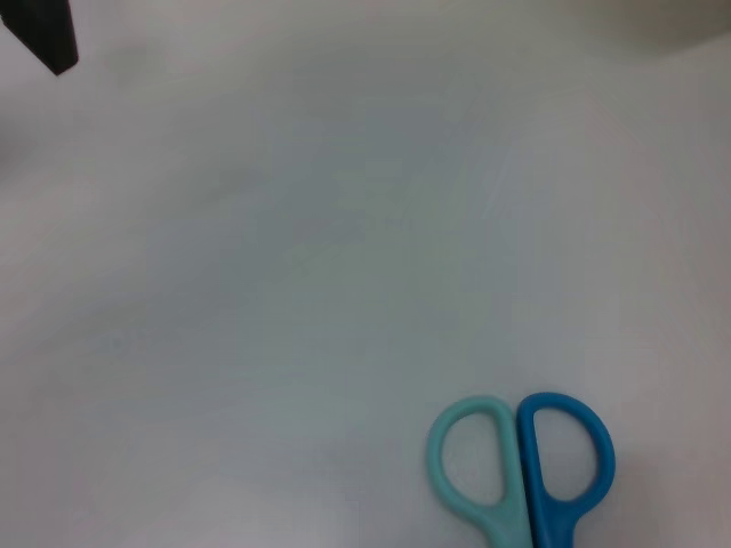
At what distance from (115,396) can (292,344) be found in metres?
0.06

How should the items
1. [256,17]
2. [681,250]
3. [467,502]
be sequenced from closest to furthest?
[467,502] < [681,250] < [256,17]

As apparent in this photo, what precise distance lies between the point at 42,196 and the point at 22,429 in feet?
0.26

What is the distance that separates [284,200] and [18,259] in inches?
3.53

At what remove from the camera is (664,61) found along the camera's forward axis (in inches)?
10.35

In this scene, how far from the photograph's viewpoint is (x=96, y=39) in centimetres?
26.8

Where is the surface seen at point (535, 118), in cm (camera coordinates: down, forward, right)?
(-5.7, 25.3, 5.9)

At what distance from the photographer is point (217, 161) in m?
0.25

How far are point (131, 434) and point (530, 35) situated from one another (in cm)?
20.2

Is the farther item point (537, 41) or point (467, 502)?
point (537, 41)

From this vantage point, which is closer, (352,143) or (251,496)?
(251,496)

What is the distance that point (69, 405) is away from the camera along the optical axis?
21.2cm

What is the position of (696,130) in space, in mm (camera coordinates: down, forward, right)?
(-52, 250, 116)

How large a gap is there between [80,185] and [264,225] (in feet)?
0.22

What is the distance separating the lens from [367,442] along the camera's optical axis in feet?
0.68

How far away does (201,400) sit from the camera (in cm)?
21.2

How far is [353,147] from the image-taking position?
249mm

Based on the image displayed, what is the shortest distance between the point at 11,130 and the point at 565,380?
0.692ft

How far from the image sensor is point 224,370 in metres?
0.22

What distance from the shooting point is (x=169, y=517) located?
199 mm

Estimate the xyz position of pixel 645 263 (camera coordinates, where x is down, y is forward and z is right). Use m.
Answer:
(-0.004, 0.230, 0.090)

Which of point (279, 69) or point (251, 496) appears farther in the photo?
point (279, 69)

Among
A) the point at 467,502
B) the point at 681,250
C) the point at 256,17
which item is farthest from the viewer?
the point at 256,17
